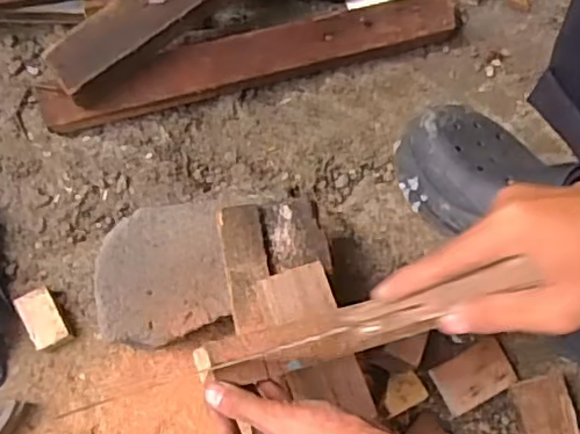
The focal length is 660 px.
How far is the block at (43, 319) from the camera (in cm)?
70.4
